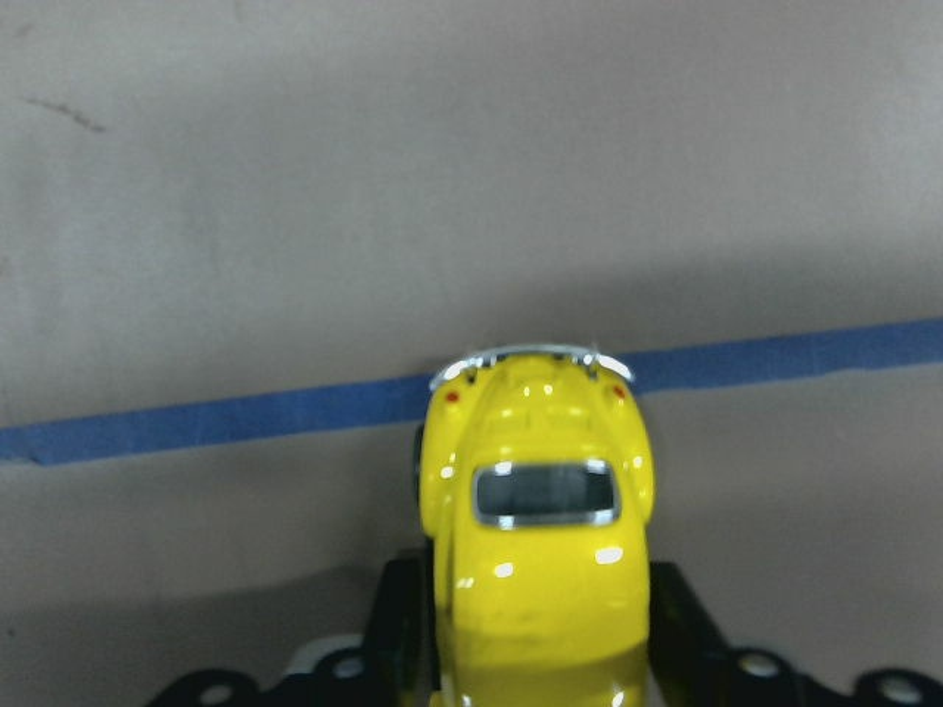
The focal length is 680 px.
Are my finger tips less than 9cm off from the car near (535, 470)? yes
